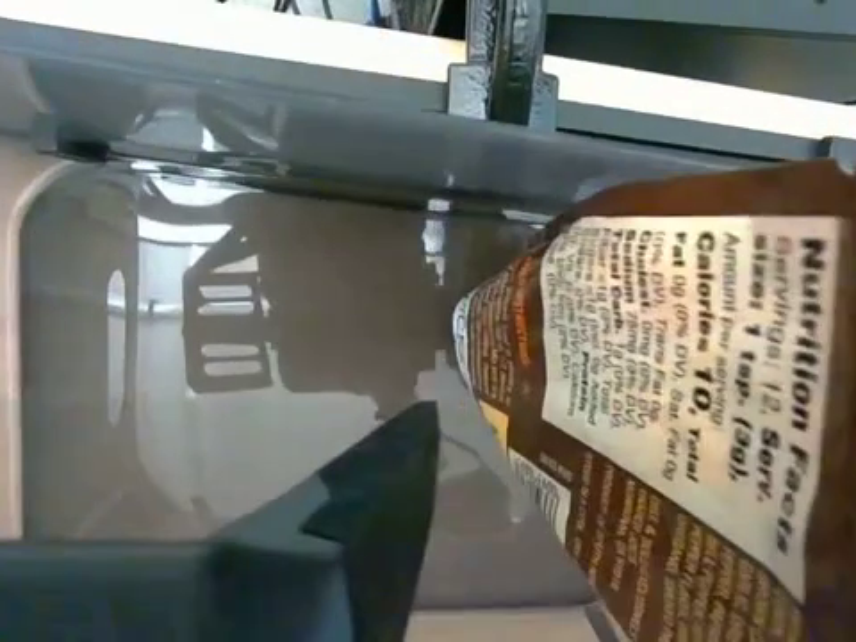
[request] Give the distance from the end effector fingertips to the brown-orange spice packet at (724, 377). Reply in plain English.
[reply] approx 0.056 metres
